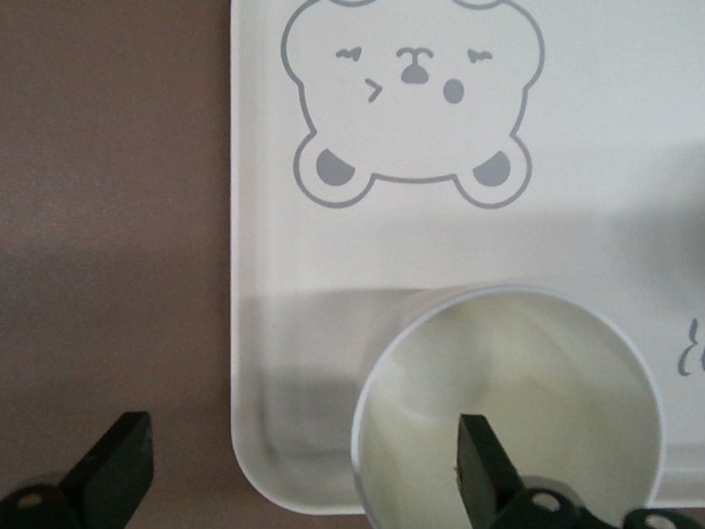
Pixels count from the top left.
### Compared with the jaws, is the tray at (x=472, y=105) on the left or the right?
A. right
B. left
A. right

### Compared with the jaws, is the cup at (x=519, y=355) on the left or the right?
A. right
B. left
A. right

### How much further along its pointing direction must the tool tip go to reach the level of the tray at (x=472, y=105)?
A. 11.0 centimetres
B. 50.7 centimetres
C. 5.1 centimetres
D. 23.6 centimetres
C. 5.1 centimetres

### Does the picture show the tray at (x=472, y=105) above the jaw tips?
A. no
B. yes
B. yes

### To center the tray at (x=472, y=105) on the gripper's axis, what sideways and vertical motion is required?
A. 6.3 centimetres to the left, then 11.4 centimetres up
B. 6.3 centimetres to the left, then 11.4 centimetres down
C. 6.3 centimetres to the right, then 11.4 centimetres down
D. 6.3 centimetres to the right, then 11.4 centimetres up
D. 6.3 centimetres to the right, then 11.4 centimetres up

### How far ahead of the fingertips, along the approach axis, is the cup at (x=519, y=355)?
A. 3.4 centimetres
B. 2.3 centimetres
A. 3.4 centimetres

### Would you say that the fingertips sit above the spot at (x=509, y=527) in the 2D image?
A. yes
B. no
A. yes

